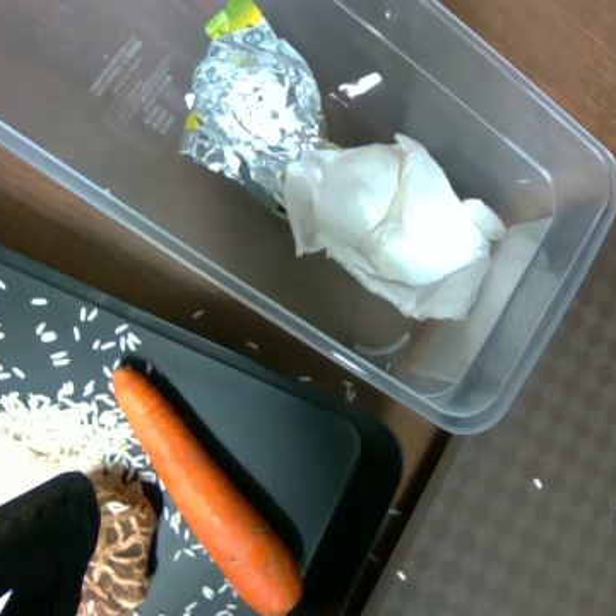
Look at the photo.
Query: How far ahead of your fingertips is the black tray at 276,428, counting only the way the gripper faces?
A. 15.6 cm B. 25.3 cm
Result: A
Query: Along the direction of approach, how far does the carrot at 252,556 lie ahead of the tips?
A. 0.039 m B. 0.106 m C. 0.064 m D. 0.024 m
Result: B
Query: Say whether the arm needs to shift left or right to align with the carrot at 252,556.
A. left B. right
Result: A
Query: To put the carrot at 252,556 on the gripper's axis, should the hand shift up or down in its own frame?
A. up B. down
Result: B
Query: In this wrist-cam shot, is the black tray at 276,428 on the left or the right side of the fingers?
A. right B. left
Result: B
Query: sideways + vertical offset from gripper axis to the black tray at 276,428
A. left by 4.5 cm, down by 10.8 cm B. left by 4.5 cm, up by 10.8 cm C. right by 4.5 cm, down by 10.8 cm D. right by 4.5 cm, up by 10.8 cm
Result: A
